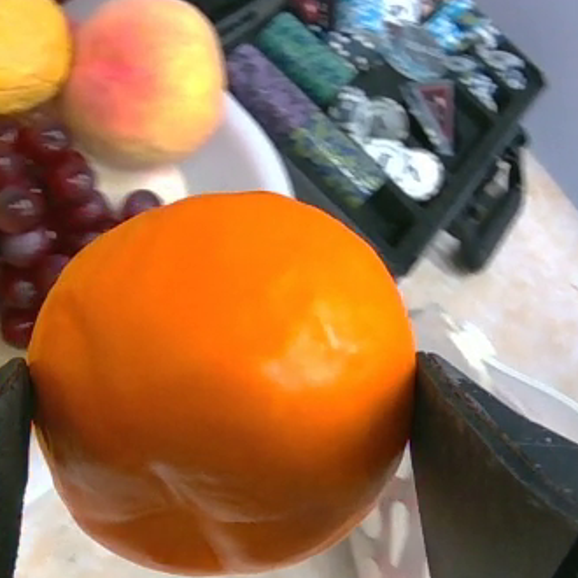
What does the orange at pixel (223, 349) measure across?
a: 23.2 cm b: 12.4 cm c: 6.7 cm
c: 6.7 cm
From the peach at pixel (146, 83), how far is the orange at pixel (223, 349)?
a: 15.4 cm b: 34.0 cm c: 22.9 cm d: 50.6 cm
c: 22.9 cm
